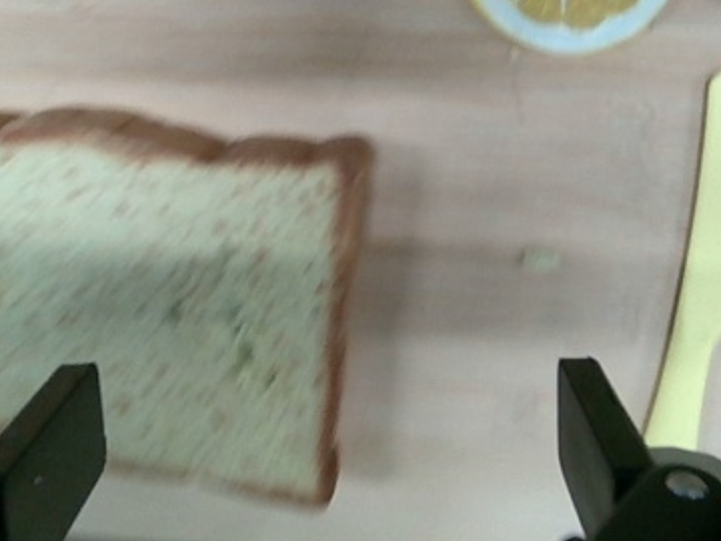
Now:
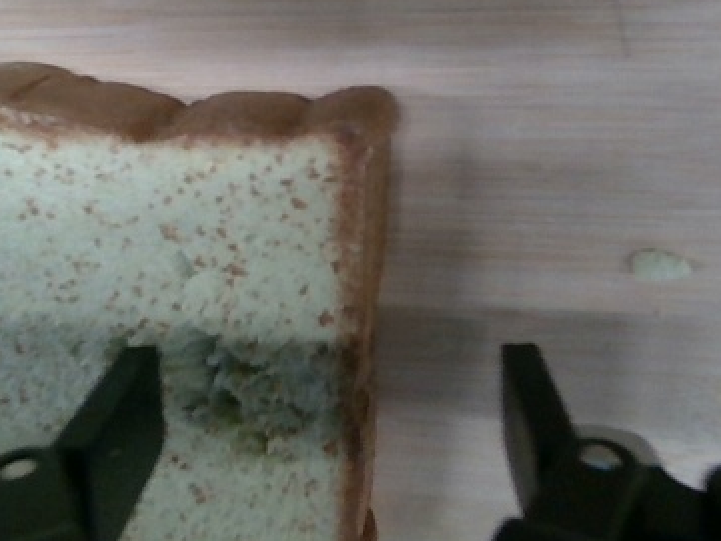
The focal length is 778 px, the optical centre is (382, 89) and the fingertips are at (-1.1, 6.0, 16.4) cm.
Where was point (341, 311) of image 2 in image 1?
[331, 285]
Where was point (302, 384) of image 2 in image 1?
[300, 336]
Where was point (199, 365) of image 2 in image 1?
[226, 325]
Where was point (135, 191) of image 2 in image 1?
[198, 198]
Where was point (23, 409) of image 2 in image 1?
[93, 357]
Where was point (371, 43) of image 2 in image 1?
[359, 107]
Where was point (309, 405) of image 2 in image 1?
[303, 352]
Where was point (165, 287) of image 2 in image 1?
[210, 267]
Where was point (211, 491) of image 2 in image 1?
[228, 417]
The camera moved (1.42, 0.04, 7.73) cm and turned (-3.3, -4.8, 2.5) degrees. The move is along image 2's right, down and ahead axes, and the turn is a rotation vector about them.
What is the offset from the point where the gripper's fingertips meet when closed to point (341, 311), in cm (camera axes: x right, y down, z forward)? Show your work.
In image 1: (331, 285)
Lens distortion: small
With the camera's turn undone = (331, 285) rotated by (3.3, 4.8, -2.5) degrees = (404, 238)
Parallax in y = 238 - 311 = -73 px
Pixels from centre = 238 - 89 = 149 px
Depth = (focal length * move down - pixels from centre * move ahead) / parallax = (778 * 0.04 - 149 * 7.73) / (-73) = (31.12 - 1151.77) / (-73) = -1120.65 / (-73) = 15.4 cm
Right of the camera = (x - centre x) * depth / focal length = (341 - 382) * 15.4 / 778 = -0.8 cm
Down from the camera = (y - centre y) * depth / focal length = (311 - 89) * 15.4 / 778 = 4.4 cm
From the fingertips = (right, down, depth) - fingertips = (-0.8, 4.4, 15.4) - (-1.1, 6.0, 16.4) = (0.3, -1.6, -1.0) cm
Is that point where the fingertips would close? maybe
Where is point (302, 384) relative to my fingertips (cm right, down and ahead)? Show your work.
In image 1: (300, 336)
Lens distortion: small
With the camera's turn undone = (300, 336) rotated by (3.3, 4.8, -2.5) degrees = (376, 288)
Parallax in y = 288 - 384 = -96 px
Pixels from centre = 288 - 89 = 199 px
Depth = (focal length * move down - pixels from centre * move ahead) / parallax = (778 * 0.04 - 199 * 7.73) / (-96) = (31.12 - 1538.27) / (-96) = -1507.15 / (-96) = 15.7 cm
Right of the camera = (x - centre x) * depth / focal length = (302 - 382) * 15.7 / 778 = -1.6 cm
Down from the camera = (y - centre y) * depth / focal length = (384 - 89) * 15.7 / 778 = 6.0 cm
From the fingertips = (right, down, depth) - fingertips = (-1.6, 6.0, 15.7) - (-1.1, 6.0, 16.4) = (-0.5, 0.0, -0.7) cm
Is that point where the fingertips would close? yes
